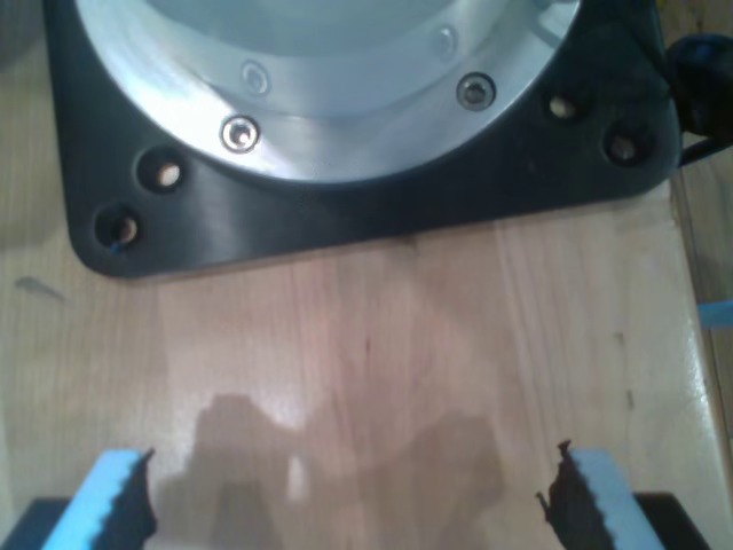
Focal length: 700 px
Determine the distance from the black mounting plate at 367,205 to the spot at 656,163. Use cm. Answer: 7.0
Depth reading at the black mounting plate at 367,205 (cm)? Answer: 15.6
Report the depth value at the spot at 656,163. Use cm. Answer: 16.5
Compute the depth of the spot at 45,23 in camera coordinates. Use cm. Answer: 17.7
